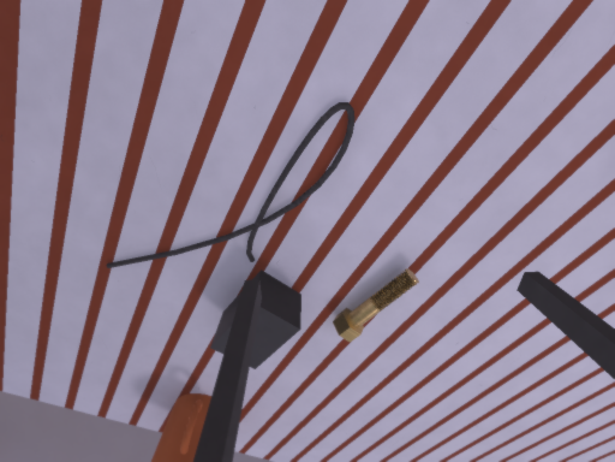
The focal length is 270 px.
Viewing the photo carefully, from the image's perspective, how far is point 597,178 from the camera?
26.0 centimetres

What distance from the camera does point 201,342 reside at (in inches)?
14.60

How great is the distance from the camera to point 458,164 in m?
0.253

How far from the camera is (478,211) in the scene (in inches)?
10.87

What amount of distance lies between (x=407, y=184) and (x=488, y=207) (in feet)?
0.289

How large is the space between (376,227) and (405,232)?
0.104 feet

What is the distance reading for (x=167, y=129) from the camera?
23.8 cm

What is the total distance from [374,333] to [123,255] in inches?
12.50

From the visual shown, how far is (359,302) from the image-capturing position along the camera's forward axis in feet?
1.102

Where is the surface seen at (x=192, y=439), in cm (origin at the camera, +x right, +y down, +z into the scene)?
(-15.8, 28.6, 37.6)

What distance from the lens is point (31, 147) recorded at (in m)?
0.246

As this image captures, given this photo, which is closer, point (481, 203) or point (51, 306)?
point (481, 203)

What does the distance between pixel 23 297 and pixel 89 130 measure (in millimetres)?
247

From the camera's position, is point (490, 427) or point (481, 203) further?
point (490, 427)

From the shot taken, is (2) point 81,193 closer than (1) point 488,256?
Yes

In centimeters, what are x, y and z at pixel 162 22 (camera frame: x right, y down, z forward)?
(-10.7, -15.4, 20.2)

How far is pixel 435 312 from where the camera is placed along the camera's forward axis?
344 mm
